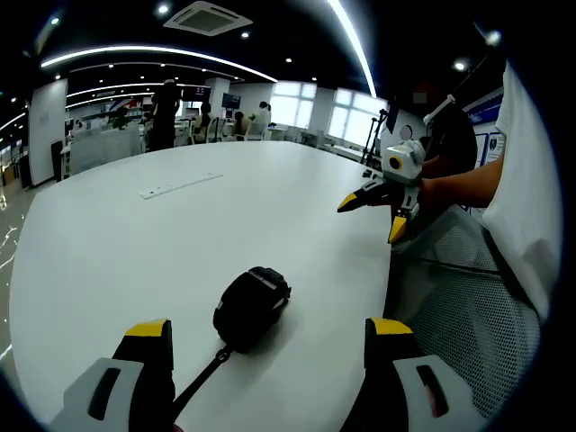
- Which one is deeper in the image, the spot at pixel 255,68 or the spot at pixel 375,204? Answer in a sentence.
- It would be the spot at pixel 255,68.
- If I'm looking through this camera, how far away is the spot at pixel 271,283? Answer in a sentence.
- It's about 17.5 centimeters away.
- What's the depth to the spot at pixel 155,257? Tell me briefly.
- Approximately 26.7 centimeters.
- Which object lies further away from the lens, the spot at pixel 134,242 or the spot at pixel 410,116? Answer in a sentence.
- My answer is the spot at pixel 410,116.
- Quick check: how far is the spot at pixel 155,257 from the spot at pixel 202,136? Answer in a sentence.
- The distance is about 365.9 centimeters.
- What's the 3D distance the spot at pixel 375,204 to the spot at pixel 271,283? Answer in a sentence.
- It's about 28.5 centimeters.
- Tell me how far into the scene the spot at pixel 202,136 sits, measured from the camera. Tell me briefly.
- Depth: 318.4 centimeters.
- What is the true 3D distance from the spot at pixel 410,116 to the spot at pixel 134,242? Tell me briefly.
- Around 629.6 centimeters.
